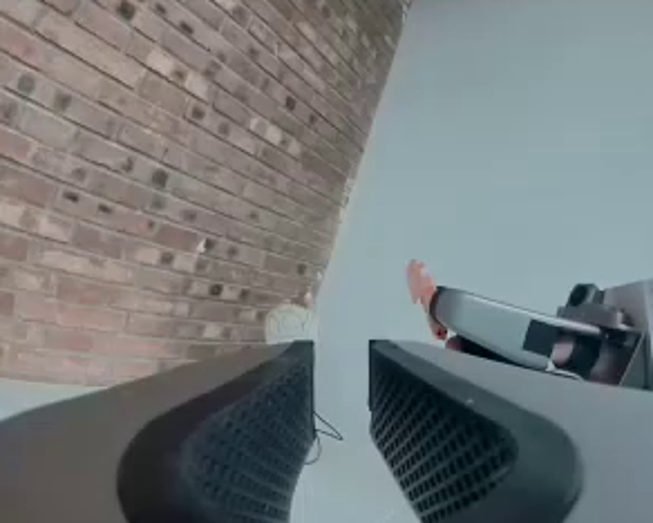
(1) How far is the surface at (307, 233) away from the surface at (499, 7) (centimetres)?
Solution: Somewhere around 124.9 centimetres.
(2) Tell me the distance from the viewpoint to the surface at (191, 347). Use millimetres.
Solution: Around 932 millimetres.
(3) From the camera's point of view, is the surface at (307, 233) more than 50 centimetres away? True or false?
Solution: True.
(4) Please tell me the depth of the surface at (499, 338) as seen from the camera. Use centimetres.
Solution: The camera is 19.5 centimetres from the surface at (499, 338).
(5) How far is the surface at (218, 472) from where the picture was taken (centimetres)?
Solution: Somewhere near 7.6 centimetres.
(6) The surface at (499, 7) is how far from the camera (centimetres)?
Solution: 105.7 centimetres.
